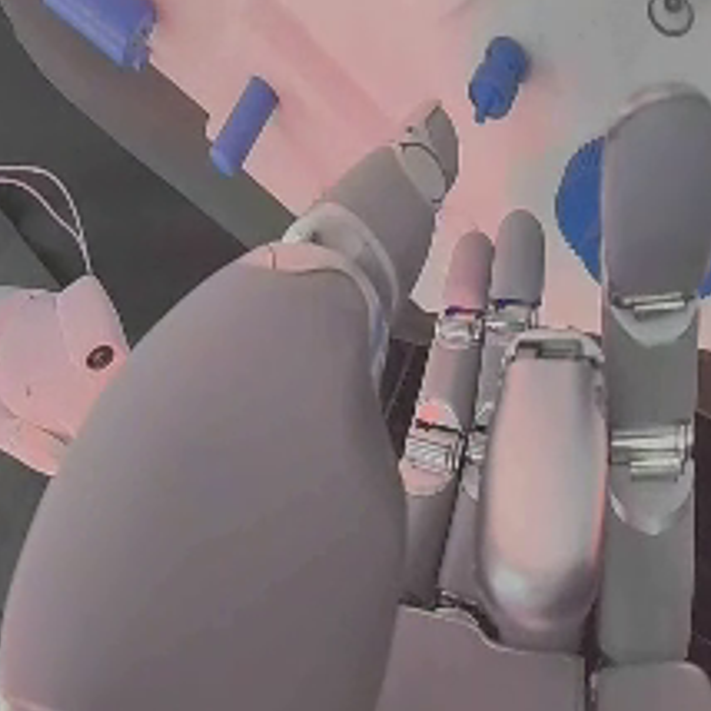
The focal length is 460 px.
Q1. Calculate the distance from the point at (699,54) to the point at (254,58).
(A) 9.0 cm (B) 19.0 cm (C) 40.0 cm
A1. (B) 19.0 cm

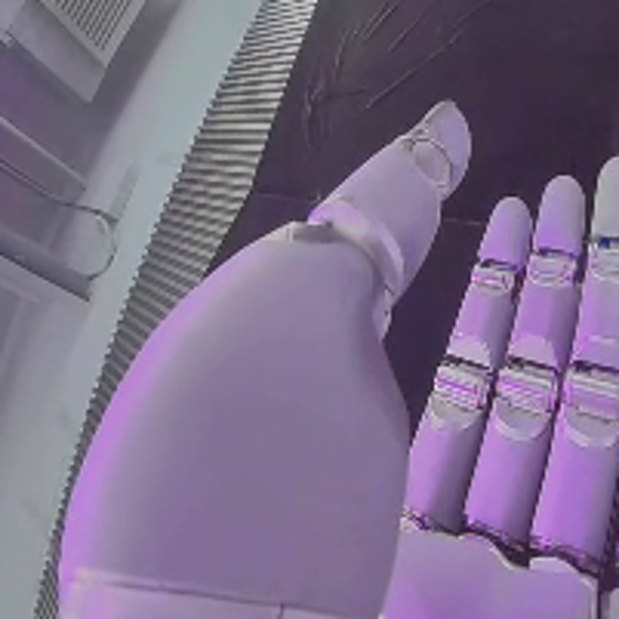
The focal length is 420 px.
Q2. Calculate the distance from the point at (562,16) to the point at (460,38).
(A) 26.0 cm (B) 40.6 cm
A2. (A) 26.0 cm

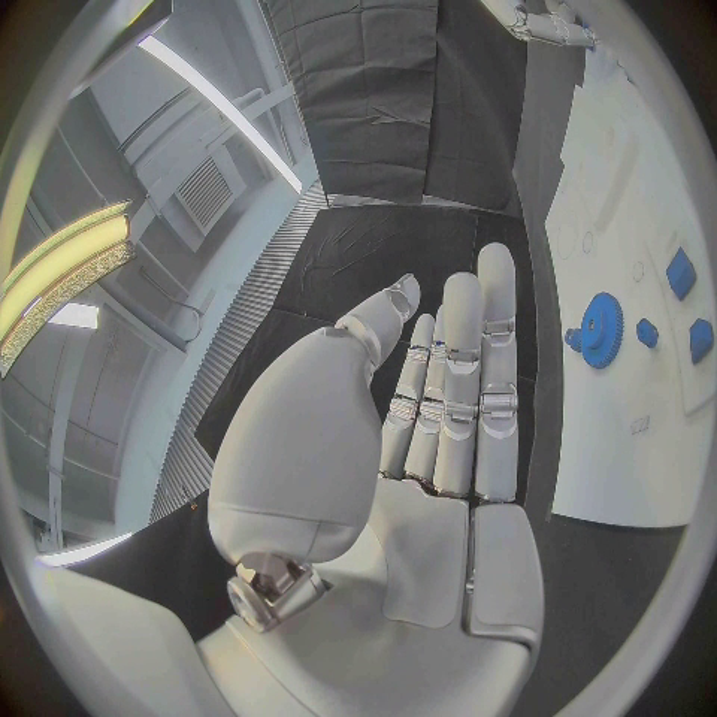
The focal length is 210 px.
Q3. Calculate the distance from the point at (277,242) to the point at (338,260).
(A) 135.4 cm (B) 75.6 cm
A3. (B) 75.6 cm

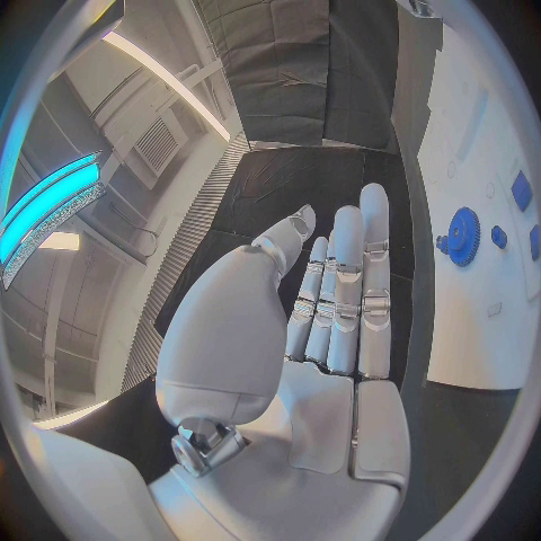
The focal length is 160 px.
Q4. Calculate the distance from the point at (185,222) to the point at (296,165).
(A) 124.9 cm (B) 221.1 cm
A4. (A) 124.9 cm

